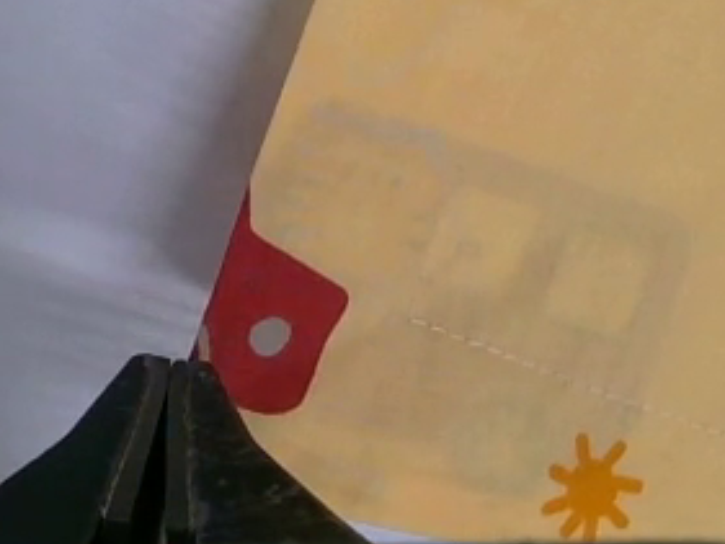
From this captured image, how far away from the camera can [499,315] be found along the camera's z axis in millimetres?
187

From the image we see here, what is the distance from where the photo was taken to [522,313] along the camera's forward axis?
0.614 feet

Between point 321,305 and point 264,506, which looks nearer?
point 264,506

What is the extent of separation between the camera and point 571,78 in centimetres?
17.1

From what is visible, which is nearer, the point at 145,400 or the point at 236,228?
the point at 145,400

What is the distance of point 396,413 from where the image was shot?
0.624 ft

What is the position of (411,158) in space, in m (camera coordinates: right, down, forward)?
(0.008, -0.019, 0.171)

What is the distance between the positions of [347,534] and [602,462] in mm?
128

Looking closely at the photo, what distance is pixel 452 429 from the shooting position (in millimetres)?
193

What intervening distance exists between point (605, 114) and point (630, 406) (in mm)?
57

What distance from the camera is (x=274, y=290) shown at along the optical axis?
0.576 feet

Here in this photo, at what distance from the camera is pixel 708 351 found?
197 mm

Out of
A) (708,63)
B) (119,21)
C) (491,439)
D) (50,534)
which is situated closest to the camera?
(50,534)

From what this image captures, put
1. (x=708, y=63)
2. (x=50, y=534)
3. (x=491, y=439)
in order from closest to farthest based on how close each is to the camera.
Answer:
(x=50, y=534) → (x=708, y=63) → (x=491, y=439)

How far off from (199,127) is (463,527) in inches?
3.74

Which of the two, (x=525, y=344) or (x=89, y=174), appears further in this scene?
(x=525, y=344)

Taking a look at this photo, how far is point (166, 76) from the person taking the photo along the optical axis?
15.9 cm

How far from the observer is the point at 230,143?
0.544 feet

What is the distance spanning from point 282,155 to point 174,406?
0.061 meters

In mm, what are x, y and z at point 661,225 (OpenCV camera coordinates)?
(51, -8, 185)

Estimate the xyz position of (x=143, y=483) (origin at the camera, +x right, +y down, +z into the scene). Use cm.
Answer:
(-2.4, 2.3, 10.6)

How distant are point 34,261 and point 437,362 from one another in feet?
0.244

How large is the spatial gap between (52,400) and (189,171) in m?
0.050
